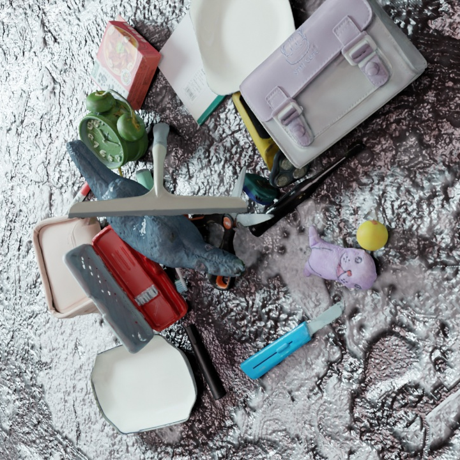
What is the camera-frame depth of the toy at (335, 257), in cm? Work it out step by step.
Edge pixels: (310, 252), (377, 272)
Real span across the line of sight ≈ 9.5 cm
Span in pixels = √((377 - 310)² + (272 - 252)²) = 70 px
Focal length ≈ 590 px
Depth = focal length · real span / span in pixels = 590 · 9.5 / 70 = 80.1 cm
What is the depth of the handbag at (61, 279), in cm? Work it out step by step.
Edge pixels: (65, 215), (61, 318)
Real span across the line of sight ≈ 19.1 cm
Span in pixels = √((65 - 61)² + (318 - 215)²) = 103 px
Depth = focal length · real span / span in pixels = 590 · 19.1 / 103 = 109.4 cm
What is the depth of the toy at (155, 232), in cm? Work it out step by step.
Edge pixels: (66, 144), (240, 274)
Real span across the line of sight ≈ 34.0 cm
Span in pixels = √((240 - 66)² + (274 - 144)²) = 217 px
Depth = focal length · real span / span in pixels = 590 · 34.0 / 217 = 92.4 cm
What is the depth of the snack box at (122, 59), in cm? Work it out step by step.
Edge pixels: (129, 24), (102, 89)
Real span across the line of sight ≈ 11.9 cm
Span in pixels = √((129 - 102)² + (89 - 24)²) = 70 px
Depth = focal length · real span / span in pixels = 590 · 11.9 / 70 = 100.3 cm
